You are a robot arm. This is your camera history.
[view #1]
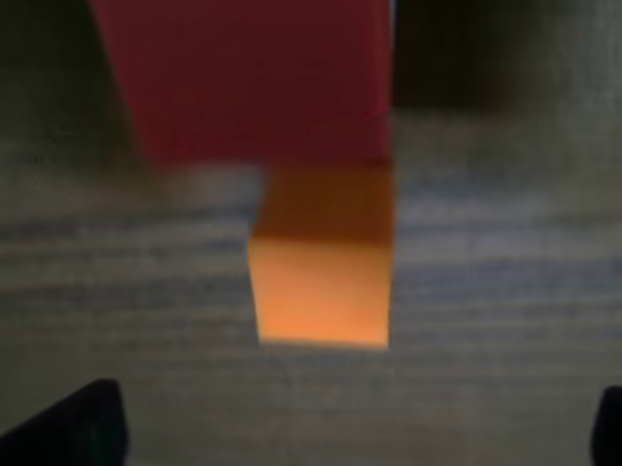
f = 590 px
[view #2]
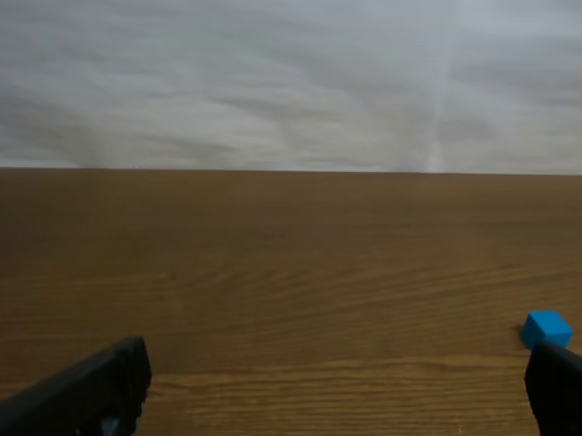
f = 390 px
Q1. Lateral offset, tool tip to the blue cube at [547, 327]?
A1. 17 cm right

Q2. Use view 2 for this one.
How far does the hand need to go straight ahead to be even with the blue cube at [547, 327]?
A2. 19 cm

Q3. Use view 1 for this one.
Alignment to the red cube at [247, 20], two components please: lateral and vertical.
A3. 1 cm left and 7 cm up

